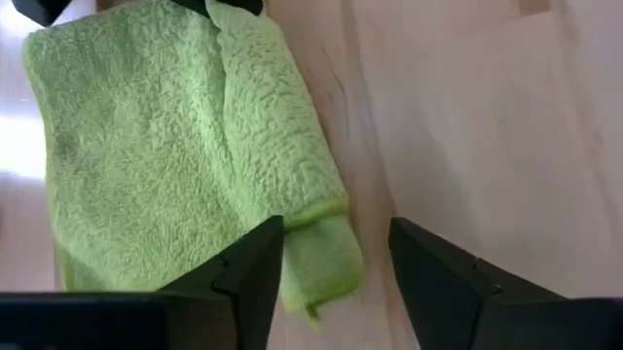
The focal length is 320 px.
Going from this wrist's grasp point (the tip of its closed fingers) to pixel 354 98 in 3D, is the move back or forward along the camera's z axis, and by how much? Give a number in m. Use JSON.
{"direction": "forward", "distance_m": 0.031}

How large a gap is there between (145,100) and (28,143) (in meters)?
0.096

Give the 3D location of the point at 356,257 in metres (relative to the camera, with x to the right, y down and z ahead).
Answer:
(0.015, 0.028, 0.111)

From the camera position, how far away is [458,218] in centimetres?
12.5

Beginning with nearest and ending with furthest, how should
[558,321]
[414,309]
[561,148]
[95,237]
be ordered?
[558,321] < [414,309] < [561,148] < [95,237]

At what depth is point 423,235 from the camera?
0.090 m

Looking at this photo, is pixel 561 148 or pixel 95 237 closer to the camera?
pixel 561 148

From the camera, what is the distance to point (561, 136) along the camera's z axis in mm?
120

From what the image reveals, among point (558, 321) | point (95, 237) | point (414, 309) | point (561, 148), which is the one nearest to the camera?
point (558, 321)

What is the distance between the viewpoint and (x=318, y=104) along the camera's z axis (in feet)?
0.471

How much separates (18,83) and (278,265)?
8.24 inches

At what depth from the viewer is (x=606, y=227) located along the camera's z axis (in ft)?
0.372

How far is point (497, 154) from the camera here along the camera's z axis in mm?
124

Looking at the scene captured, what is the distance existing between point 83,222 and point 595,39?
22.9cm

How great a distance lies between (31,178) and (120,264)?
92mm

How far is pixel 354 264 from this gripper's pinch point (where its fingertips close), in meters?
0.012

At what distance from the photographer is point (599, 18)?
0.400ft

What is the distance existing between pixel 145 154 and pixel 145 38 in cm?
5.5

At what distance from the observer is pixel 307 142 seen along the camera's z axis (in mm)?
114

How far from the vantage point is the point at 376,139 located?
0.446 ft

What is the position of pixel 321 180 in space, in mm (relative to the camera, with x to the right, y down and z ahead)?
(3, 1, 111)

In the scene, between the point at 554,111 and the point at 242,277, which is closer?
the point at 242,277

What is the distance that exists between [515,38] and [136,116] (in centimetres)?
16.8

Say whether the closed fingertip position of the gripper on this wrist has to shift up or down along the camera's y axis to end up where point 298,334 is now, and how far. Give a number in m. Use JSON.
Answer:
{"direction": "down", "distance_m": 0.048}

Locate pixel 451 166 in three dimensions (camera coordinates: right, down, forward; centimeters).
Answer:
(5.6, -0.5, 12.8)

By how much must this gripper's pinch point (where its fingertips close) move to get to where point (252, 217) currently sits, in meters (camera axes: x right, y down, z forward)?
(-0.033, -0.004, 0.008)
